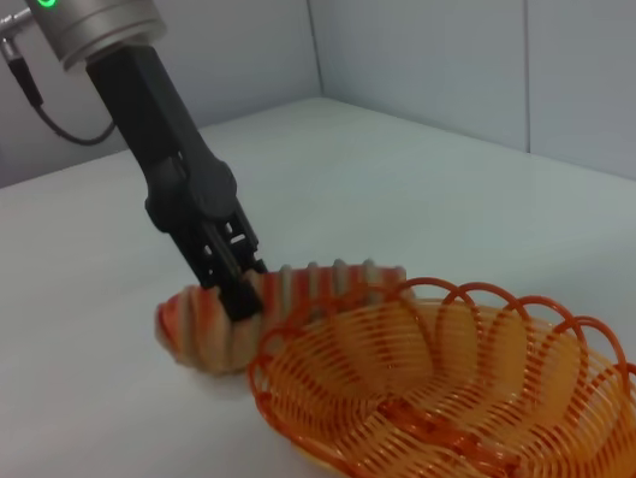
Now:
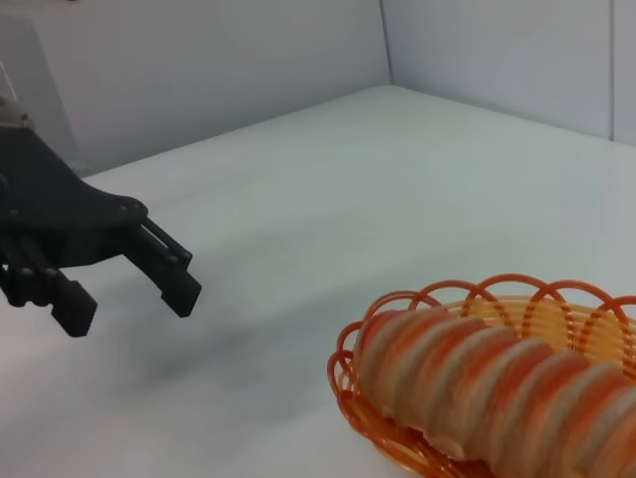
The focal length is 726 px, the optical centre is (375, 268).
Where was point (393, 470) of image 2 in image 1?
[311, 468]
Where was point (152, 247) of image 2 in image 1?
moved
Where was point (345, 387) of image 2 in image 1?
[265, 390]
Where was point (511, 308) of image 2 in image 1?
[424, 311]
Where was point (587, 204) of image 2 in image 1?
[504, 212]
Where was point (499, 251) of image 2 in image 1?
[420, 257]
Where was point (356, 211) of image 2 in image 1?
[284, 220]
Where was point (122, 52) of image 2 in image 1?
[46, 61]
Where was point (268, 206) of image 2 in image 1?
hidden
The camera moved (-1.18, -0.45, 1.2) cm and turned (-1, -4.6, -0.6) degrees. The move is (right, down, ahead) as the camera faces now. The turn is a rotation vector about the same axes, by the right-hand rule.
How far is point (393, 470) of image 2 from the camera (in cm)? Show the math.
Match in image 1: (311, 468)
Lens distortion: small
With the camera's turn undone = (311, 468) rotated by (1, 4.6, 0.6) degrees = (368, 453)
Disparity in x = 368 - 393 = -25 px
Pixels from centre = 368 - 375 = -7 px
Depth = (focal length * move right - pixels from centre * move ahead) / disparity = (726 * (-1.18) - (-7) * 1.2) / (-25) = (-856.68 - (-8.4)) / (-25) = -848.28 / (-25) = 33.9 cm
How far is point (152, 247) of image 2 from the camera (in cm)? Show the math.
Match in image 1: it moved, so can't triangulate
Estimated depth ~ 36.7 cm
